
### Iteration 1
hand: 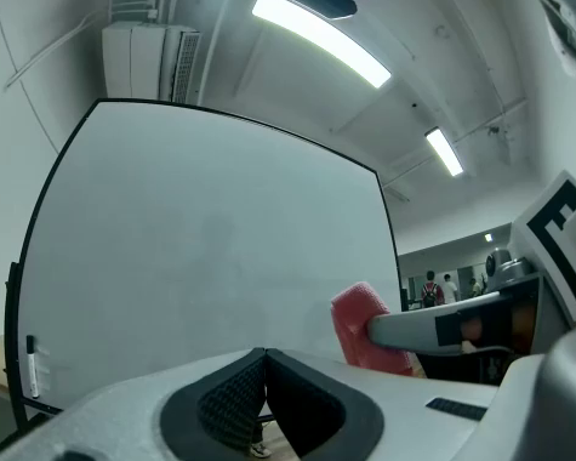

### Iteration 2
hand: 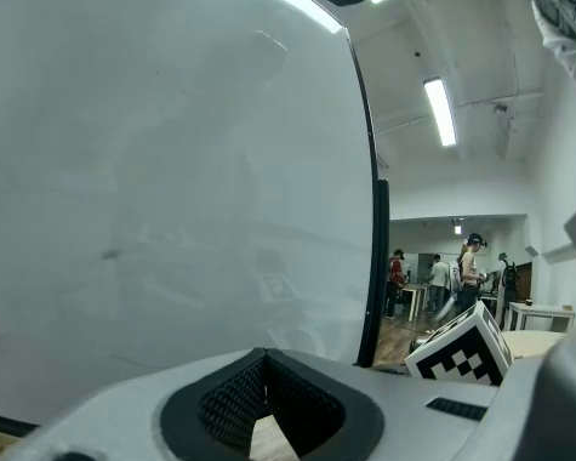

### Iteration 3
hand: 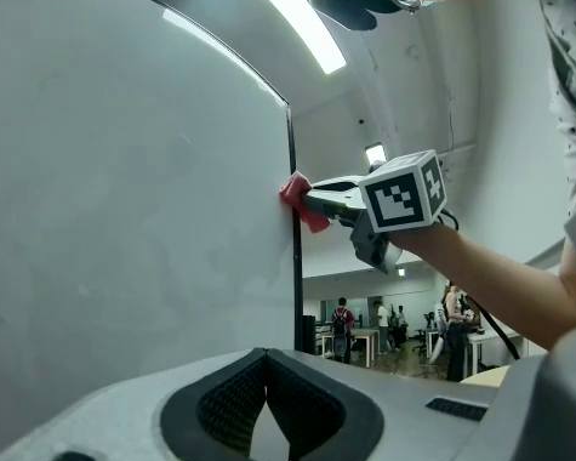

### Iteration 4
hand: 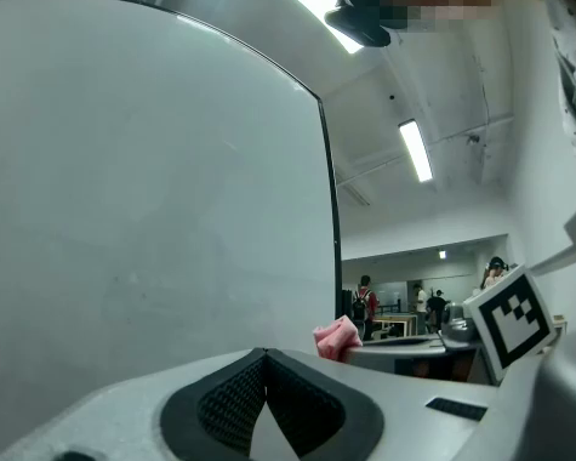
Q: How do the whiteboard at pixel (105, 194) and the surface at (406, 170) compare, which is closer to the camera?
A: the whiteboard at pixel (105, 194)
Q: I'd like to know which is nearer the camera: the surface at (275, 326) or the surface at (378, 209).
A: the surface at (275, 326)
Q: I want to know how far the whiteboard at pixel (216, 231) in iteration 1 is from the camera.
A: 415 millimetres
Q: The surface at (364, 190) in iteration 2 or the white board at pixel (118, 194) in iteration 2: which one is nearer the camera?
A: the white board at pixel (118, 194) in iteration 2
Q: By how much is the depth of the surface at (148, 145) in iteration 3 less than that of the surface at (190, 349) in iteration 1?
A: 140 millimetres
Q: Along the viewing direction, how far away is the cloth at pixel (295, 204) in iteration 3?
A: 317 millimetres
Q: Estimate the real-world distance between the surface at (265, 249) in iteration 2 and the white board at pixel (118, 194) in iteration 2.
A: 128 millimetres
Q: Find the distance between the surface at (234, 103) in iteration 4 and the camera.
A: 290 millimetres
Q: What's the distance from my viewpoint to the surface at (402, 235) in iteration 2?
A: 4550 millimetres
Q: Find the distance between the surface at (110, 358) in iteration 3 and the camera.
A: 75 millimetres
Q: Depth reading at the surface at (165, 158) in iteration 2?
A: 121 millimetres
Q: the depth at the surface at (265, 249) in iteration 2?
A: 168 millimetres
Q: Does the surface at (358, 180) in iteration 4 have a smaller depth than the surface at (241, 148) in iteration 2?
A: no
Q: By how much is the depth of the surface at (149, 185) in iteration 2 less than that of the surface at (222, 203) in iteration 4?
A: 113 millimetres
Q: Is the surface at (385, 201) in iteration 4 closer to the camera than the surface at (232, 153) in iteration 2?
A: no
